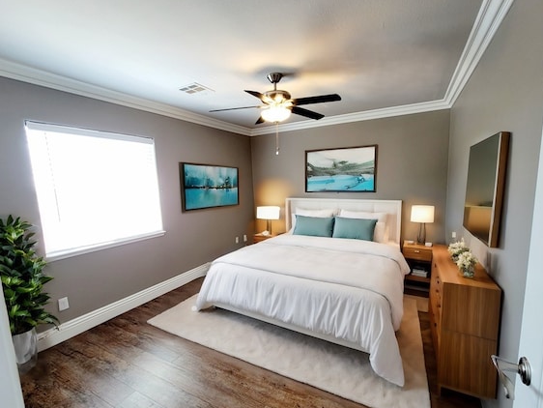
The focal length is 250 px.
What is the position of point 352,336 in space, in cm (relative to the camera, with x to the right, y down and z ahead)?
(67, 110, 199)

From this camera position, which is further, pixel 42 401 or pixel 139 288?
pixel 139 288

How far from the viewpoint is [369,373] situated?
6.32 feet

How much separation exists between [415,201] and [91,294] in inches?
172

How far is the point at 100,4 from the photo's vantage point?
156 centimetres

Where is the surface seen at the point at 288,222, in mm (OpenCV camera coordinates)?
(327, 369, 4723)

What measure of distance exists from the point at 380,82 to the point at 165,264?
356 cm

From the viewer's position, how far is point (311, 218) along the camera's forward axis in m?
3.90

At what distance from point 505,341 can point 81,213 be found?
372 cm

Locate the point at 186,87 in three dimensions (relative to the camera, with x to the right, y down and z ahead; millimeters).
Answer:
(-923, -1270, 2840)

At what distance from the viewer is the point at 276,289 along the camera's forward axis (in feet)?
7.79

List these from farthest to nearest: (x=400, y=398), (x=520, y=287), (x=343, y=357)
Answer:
(x=343, y=357)
(x=400, y=398)
(x=520, y=287)

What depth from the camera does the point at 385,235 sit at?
3687 mm

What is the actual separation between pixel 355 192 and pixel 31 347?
166 inches

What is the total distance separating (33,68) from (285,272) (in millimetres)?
2919

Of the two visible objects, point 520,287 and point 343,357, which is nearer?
point 520,287

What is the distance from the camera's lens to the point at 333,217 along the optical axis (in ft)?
12.9

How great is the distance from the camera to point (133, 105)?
3.16 meters

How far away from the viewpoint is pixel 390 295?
205 cm

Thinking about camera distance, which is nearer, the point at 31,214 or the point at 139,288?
the point at 31,214

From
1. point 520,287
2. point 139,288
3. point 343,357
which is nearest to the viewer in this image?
point 520,287

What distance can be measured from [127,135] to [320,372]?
327cm

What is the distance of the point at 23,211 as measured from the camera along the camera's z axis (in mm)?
2315
